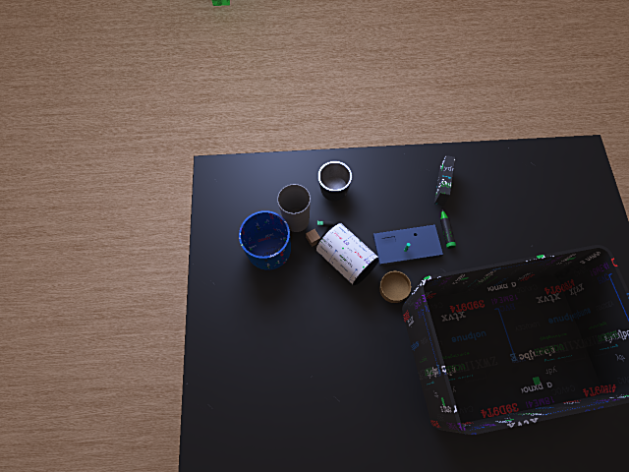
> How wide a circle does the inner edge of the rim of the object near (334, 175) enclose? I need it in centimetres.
6.4
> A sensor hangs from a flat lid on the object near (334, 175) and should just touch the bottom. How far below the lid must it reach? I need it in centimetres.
5.3
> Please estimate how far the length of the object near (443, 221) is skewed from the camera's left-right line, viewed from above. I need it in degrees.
83
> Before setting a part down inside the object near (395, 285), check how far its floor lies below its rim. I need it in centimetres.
1.8
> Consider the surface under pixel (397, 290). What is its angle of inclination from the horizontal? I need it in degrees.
0
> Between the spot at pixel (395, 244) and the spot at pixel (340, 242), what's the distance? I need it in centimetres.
13.2
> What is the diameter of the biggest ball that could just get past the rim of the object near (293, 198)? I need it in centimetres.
6.1
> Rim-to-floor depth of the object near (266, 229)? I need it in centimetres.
8.3
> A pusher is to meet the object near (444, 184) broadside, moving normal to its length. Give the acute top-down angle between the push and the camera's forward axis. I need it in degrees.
77
